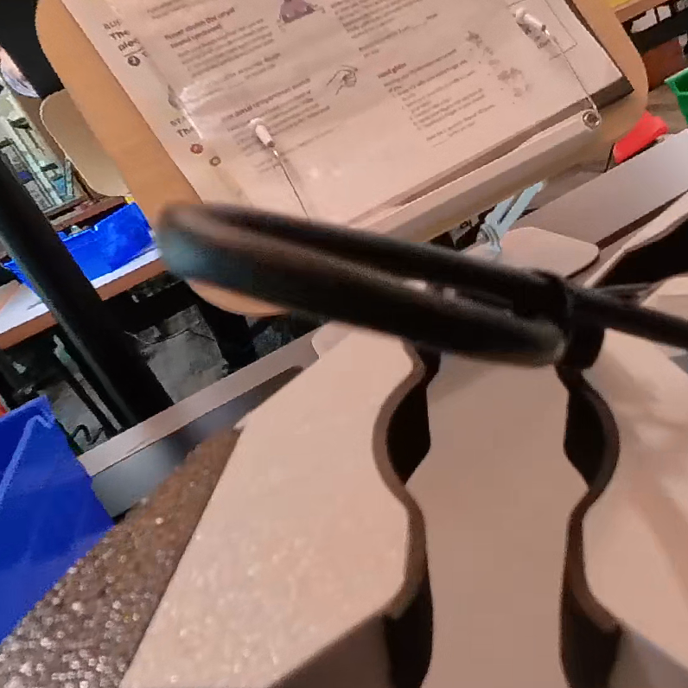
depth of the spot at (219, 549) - 8.2 cm
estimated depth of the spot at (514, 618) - 24.4 cm
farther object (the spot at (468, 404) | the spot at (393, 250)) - the spot at (468, 404)
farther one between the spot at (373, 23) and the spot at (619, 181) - the spot at (619, 181)
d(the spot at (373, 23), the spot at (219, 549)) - 43.8 cm
